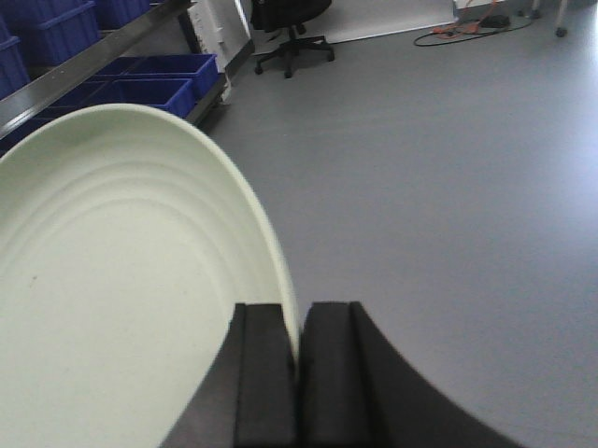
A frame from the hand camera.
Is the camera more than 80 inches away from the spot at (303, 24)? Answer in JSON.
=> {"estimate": true}
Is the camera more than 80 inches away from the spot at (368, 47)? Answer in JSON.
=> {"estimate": true}
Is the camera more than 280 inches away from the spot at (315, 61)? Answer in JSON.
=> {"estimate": false}
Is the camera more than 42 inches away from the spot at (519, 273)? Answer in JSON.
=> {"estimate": true}
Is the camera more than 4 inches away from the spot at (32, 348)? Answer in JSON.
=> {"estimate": true}
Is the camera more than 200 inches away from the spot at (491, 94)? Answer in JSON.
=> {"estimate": false}
